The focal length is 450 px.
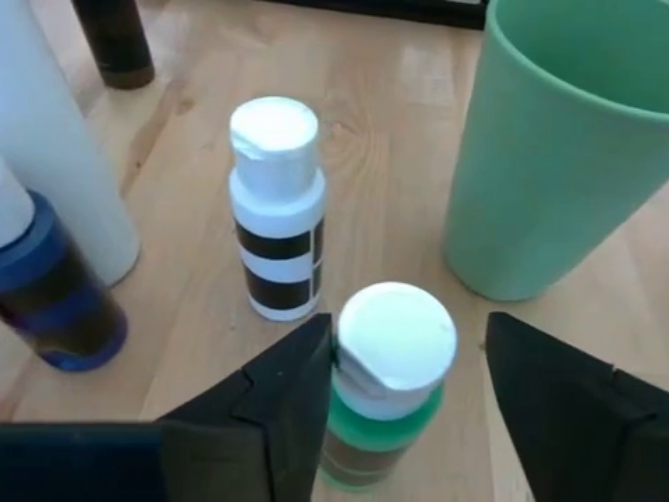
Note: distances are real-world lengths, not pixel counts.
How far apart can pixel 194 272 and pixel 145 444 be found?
0.19m

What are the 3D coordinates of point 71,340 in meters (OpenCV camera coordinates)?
(-0.096, 0.033, 0.172)

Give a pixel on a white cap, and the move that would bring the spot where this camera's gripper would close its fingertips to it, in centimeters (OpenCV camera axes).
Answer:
(395, 354), offset (-0.5, 0.2, -1.6)

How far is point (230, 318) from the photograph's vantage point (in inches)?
8.17

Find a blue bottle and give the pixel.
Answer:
(20, 272)

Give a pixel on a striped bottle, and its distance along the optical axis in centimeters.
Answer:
(276, 209), 15.0 centimeters

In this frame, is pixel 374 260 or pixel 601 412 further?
pixel 374 260

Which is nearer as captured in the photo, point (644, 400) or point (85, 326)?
point (644, 400)

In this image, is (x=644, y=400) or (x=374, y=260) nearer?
(x=644, y=400)

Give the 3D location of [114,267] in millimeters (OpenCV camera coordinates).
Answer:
(-98, 7, 210)

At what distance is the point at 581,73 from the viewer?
0.18 meters

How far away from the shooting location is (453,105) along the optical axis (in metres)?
0.32

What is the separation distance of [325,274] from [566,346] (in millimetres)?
151

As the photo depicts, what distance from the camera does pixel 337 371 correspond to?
10.0cm

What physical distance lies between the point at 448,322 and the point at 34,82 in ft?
0.46

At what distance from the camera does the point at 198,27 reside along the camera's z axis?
35.9 cm

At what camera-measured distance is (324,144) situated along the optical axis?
28.4 centimetres

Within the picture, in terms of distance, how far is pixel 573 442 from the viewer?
0.220 feet

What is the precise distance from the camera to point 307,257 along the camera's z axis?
6.79 inches
